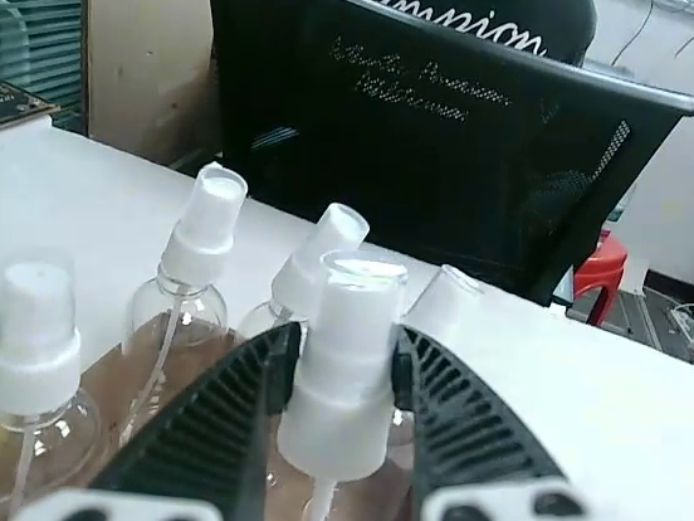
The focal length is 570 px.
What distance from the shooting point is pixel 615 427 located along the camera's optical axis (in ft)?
1.29

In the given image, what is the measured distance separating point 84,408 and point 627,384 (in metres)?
0.39

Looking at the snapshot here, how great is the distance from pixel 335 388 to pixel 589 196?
49.4cm

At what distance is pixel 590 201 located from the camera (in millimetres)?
555

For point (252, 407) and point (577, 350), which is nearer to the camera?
point (252, 407)

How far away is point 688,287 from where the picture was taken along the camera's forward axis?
2082 millimetres

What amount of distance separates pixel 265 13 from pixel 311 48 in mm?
54

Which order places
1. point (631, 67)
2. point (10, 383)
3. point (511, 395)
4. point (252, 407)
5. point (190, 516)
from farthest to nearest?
point (631, 67) → point (511, 395) → point (10, 383) → point (252, 407) → point (190, 516)

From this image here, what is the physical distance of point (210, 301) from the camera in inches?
9.42

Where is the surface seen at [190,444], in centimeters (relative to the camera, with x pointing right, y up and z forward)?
(-2.5, -3.0, 9.4)

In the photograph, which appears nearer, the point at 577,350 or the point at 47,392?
the point at 47,392

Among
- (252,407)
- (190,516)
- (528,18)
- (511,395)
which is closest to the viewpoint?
(190,516)

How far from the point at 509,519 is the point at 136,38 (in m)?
1.27

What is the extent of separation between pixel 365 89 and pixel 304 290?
376 mm

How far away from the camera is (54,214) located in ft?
1.47

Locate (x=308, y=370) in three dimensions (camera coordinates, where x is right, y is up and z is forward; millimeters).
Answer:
(-9, -25, 129)

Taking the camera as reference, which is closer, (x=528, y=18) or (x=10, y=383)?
(x=10, y=383)

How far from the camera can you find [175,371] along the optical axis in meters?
0.25

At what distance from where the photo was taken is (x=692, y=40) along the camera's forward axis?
5.724 ft

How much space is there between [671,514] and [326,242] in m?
0.29

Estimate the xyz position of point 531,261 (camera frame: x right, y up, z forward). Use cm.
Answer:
(20.3, -0.1, 62.7)

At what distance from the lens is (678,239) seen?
2014mm

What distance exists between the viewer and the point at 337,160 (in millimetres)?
627
